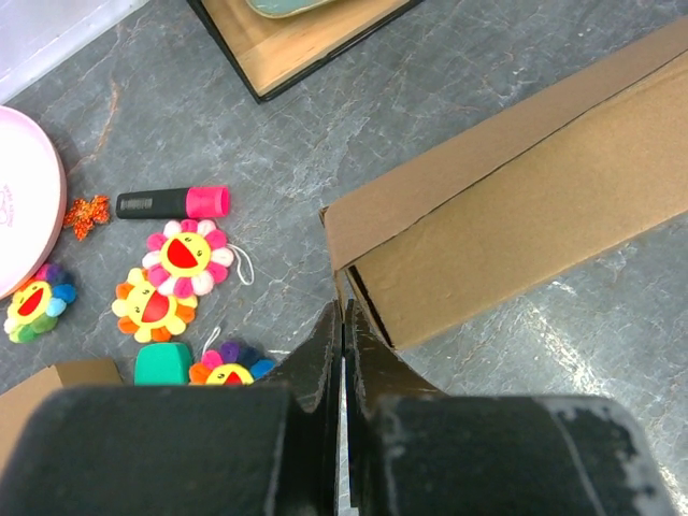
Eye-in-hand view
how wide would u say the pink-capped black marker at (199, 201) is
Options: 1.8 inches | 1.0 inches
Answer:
1.0 inches
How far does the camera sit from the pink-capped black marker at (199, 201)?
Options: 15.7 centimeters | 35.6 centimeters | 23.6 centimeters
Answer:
35.6 centimeters
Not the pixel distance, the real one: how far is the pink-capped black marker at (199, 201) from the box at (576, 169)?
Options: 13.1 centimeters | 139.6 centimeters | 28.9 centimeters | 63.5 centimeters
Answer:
28.9 centimeters
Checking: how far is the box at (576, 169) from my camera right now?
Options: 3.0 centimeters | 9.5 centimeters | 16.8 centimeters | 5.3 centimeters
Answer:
16.8 centimeters
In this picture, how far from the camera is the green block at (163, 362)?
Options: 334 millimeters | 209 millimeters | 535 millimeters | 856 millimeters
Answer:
334 millimeters
